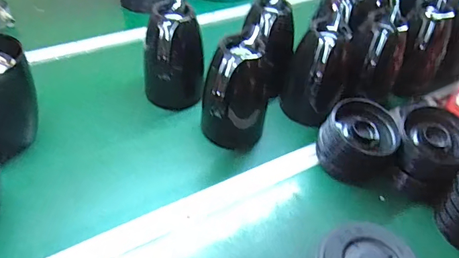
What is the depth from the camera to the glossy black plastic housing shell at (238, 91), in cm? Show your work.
Edges: (246, 31), (227, 148)
Real size parallel to the image plane ≈ 22.0 cm
Size in the image = √((246 − 227)² + (148 − 31)²) = 119 px
Focal length ≈ 390 px
Depth = focal length × real size ÷ size in the image = 390 × 22.0 ÷ 119 = 72.1 cm
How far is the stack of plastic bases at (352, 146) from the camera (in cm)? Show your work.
Edges: (357, 97), (357, 183)
Real size parallel to the image plane ≈ 15.8 cm
Size in the image = 183 − 97 = 86 px
Depth = focal length × real size ÷ size in the image = 390 × 15.8 ÷ 86 = 71.7 cm
